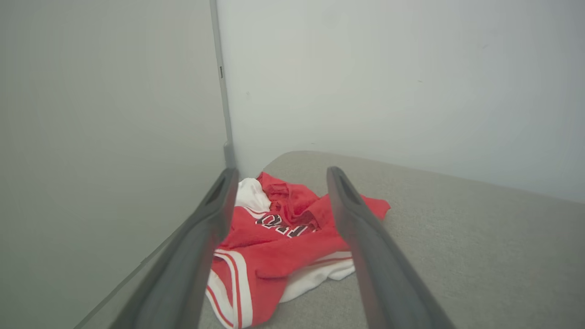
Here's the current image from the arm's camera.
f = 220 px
depth margin point (223, 124) over point (316, 117) (metres): 0.117
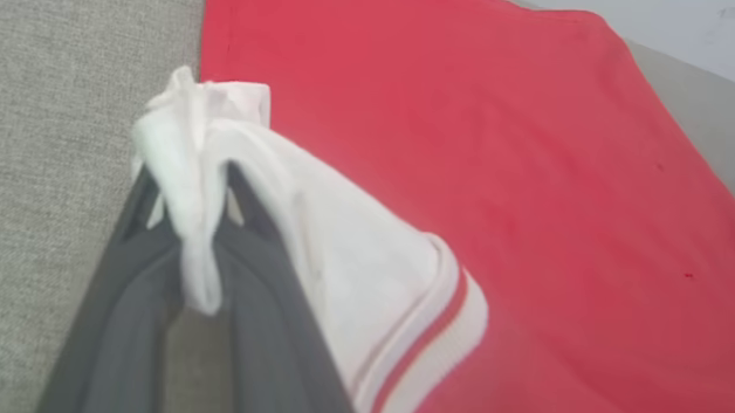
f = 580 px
depth margin point (480, 1) over point (624, 351) (metres): 0.156
